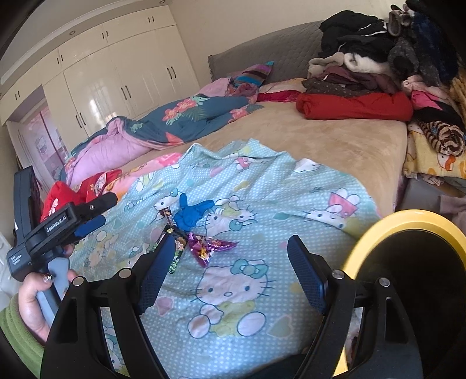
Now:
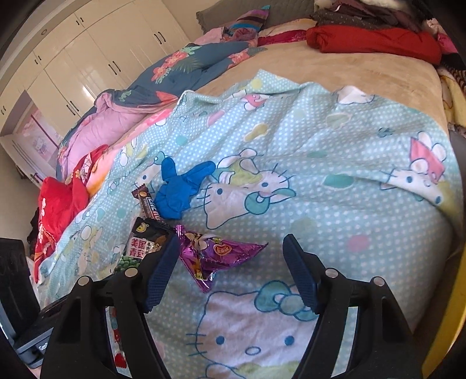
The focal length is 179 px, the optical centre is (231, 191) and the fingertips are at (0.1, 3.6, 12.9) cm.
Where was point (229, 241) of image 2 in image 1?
[220, 240]
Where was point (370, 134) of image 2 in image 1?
[305, 191]
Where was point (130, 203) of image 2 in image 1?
[148, 219]
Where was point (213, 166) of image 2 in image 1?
[212, 203]
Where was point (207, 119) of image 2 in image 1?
[210, 171]
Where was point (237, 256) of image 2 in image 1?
[223, 247]
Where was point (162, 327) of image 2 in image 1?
[173, 289]
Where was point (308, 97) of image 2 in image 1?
[277, 165]
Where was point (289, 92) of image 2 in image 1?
[268, 158]
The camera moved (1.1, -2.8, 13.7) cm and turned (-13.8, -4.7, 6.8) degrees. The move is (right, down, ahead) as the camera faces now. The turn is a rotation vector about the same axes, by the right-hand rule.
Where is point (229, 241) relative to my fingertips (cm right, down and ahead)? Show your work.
Same point in image 1: (220, 240)
Lens distortion: small
Without the rotation = (220, 240) rotated by (13.8, 4.7, -6.8) degrees = (238, 196)
Shift in y = 196 - 241 = -45 px
Pixels from centre = 196 - 191 = 5 px
Depth = (focal length * move down - pixels from centre * move ahead) / shift = (179 * (-2.8) - 5 * 13.7) / (-45) = (-501.2 - 68.5) / (-45) = -569.7 / (-45) = 12.7 cm
Right of the camera = (x - centre x) * depth / focal length = (229 - 231) * 12.7 / 179 = -0.1 cm
Down from the camera = (y - centre y) * depth / focal length = (241 - 191) * 12.7 / 179 = 3.5 cm
Offset = (right, down, depth) - fingertips = (-0.1, 3.5, 12.7) - (0.1, 3.6, 12.9) = (-0.2, -0.1, -0.2) cm
Is that point where the fingertips would close? yes
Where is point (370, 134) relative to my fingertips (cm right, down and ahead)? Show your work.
Same point in image 1: (305, 191)
Lens distortion: too large to triangulate
Estimated depth ≈ 12.7 cm
Right of the camera ≈ 13.4 cm
Down from the camera ≈ -5.5 cm
Offset = (right, down, depth) - fingertips = (13.4, -5.5, 12.7) - (0.1, 3.6, 12.9) = (13.3, -9.1, -0.2) cm
Is that point where the fingertips would close? no
